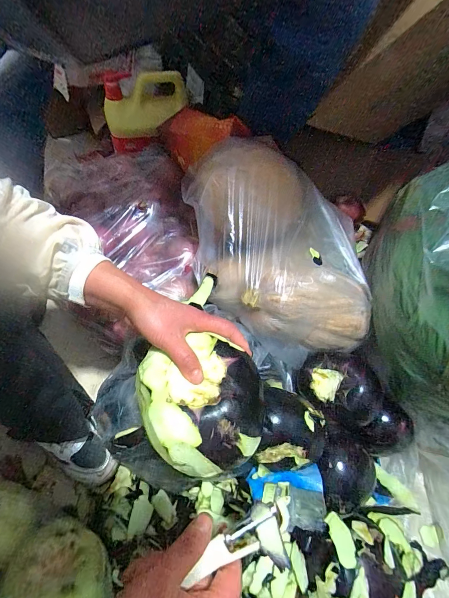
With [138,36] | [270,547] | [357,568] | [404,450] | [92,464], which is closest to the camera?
[270,547]

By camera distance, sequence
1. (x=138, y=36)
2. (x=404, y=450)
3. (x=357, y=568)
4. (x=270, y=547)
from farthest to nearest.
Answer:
(x=138, y=36), (x=404, y=450), (x=357, y=568), (x=270, y=547)

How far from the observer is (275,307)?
1.299 ft

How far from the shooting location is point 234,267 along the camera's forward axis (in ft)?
1.66

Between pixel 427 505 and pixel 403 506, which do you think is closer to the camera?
pixel 403 506

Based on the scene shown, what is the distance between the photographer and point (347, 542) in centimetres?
38.4

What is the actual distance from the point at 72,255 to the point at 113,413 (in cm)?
25.0

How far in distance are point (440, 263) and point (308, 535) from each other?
39.8 centimetres

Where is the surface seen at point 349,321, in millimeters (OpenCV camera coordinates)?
(195, 35, 458)

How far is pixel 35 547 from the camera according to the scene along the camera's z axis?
0.37 m

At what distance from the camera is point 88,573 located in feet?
1.18

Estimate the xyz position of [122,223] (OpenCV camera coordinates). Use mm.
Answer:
(-205, -152, 586)

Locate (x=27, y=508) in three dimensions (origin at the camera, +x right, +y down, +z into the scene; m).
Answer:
(-0.273, 0.291, 0.405)

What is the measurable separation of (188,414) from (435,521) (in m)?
0.54

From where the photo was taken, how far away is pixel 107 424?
43.4 centimetres

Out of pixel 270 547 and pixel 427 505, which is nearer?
pixel 270 547

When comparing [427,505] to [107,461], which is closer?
[107,461]

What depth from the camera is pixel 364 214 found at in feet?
2.89

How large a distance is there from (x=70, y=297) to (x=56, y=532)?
322 mm

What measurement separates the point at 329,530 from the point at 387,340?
0.28 meters

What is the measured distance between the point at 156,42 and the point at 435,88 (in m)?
0.57

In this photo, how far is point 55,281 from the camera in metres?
0.32

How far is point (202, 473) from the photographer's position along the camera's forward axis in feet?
0.94
